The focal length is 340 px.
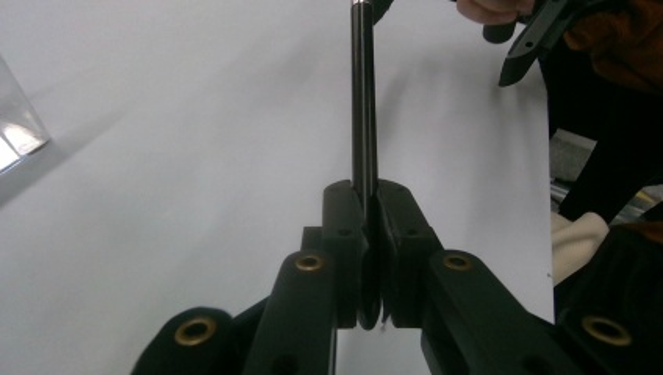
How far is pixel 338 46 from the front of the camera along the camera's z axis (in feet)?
1.156

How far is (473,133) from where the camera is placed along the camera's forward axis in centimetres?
29.0

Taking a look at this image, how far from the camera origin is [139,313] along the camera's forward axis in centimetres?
15.4

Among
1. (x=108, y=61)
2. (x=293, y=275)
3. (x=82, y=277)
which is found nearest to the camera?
(x=293, y=275)

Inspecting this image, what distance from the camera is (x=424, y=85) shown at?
12.99 inches

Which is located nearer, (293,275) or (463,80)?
(293,275)

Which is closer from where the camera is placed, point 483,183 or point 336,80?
point 483,183

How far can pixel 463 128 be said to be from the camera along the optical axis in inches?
11.52

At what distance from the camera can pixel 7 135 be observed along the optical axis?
0.182m

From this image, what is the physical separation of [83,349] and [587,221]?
375mm

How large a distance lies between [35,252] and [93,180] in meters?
0.048

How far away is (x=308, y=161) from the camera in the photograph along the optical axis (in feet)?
0.774

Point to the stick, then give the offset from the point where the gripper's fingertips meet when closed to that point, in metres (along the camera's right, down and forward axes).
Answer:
(361, 94), offset (0.001, -0.040, 0.005)

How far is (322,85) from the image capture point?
0.988ft

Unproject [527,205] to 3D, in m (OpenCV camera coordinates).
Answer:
(0.141, 0.013, 0.243)

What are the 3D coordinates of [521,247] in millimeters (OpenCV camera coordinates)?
(121, 39, 216)

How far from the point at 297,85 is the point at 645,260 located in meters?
0.328

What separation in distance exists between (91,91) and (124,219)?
4.86 inches
